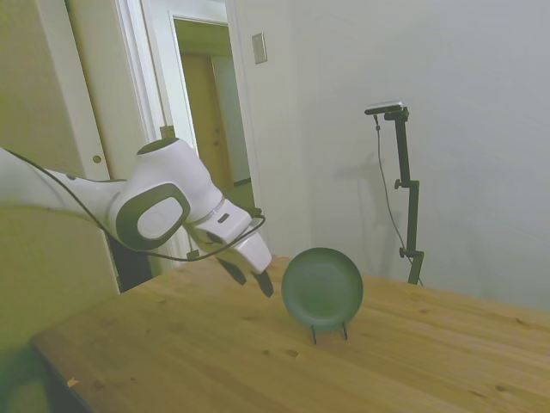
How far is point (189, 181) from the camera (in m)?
0.527
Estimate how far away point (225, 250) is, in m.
0.613
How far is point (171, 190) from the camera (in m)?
0.498
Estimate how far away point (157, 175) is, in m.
0.500
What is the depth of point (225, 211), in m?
0.572
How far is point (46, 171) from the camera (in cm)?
49.7
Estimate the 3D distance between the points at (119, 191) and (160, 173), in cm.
7.3
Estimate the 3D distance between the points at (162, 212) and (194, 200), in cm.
6.3
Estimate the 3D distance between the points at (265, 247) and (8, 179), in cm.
35.9
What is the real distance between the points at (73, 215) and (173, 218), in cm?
16.8
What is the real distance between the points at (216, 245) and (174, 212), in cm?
14.7
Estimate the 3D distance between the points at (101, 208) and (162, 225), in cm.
11.4
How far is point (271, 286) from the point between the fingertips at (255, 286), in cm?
5.2
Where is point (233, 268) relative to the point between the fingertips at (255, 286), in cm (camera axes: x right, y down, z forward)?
-4.7, -3.8, 0.5
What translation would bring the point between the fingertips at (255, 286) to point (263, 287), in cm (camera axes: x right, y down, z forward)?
1.8, -1.2, -5.8
